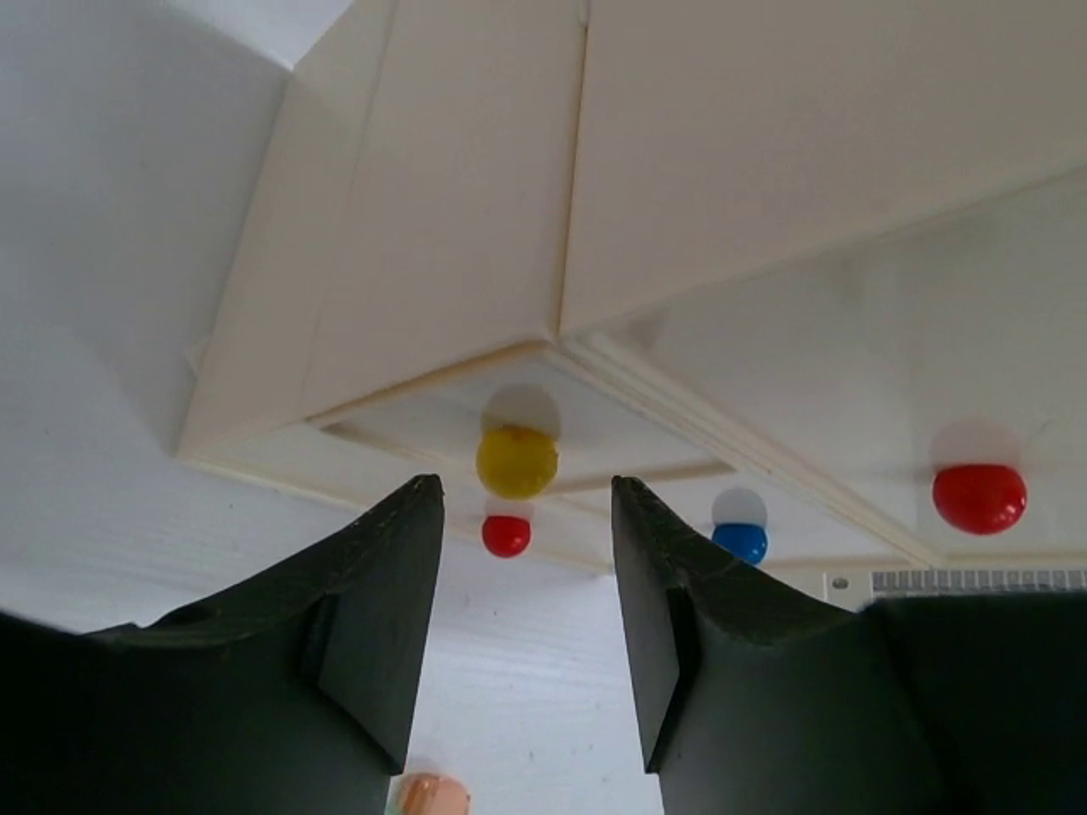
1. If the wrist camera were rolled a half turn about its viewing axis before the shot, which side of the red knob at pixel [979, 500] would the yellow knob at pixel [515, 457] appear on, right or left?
right
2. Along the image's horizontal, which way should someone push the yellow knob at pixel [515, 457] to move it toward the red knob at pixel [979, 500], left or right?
right
